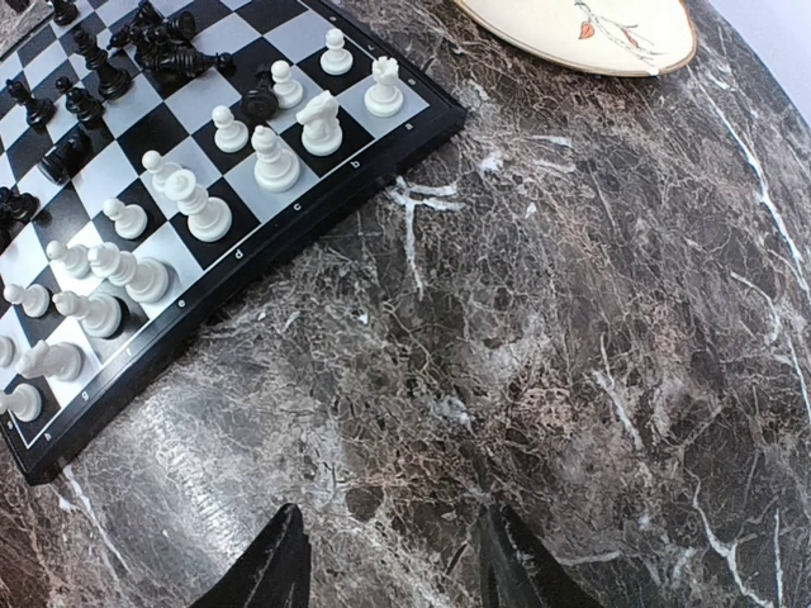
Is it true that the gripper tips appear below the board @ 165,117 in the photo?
Yes.

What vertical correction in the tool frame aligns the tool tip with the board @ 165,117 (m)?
You need 0.093 metres up.

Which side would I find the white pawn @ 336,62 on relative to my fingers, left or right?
Left, no doubt.

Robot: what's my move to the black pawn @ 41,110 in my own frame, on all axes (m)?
0.202 metres left, 0.112 metres up and 0.141 metres forward from the fingertips.

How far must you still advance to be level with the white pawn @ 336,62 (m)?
About 0.156 metres.

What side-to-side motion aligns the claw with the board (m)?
0.115 metres left, approximately.

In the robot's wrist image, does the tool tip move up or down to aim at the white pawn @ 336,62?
Up, in the camera frame.

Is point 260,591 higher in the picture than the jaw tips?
No.

